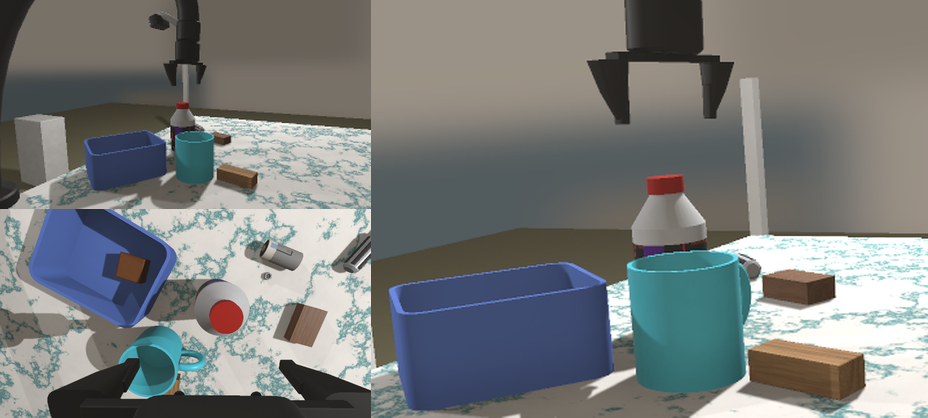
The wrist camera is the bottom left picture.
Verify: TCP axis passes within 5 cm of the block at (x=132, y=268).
no
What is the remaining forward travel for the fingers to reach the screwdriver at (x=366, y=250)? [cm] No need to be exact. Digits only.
15
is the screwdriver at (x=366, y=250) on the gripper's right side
yes
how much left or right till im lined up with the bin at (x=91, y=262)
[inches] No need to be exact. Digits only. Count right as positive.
-6
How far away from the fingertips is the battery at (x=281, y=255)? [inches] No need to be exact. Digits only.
8
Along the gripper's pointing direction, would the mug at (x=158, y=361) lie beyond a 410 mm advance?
no
